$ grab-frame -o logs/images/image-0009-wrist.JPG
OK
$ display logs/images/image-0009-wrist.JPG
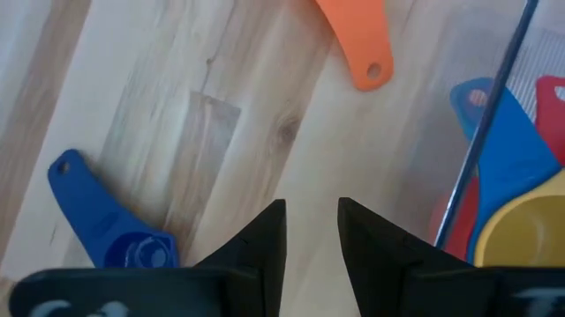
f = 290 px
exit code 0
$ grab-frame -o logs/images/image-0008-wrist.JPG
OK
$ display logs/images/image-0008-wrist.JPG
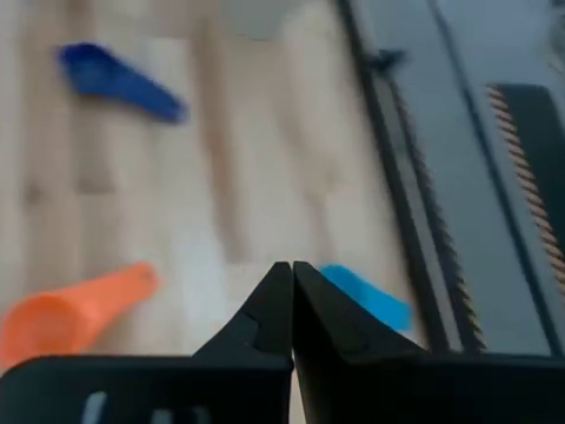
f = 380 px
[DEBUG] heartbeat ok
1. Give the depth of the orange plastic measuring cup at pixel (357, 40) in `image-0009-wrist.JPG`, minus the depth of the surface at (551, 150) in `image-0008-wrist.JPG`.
-177.4 centimeters
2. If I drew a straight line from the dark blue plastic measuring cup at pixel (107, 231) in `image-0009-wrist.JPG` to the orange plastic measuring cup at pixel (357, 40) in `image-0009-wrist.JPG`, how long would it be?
21.2 centimeters
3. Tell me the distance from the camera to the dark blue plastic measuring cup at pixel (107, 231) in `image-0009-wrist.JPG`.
19.3 centimeters
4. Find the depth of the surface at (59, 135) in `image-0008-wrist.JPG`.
35.8 centimeters
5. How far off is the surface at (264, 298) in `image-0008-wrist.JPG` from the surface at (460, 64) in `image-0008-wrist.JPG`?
214.0 centimeters
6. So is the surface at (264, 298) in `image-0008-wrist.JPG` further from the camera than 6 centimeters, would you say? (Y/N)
Y
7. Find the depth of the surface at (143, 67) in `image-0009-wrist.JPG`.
20.8 centimeters
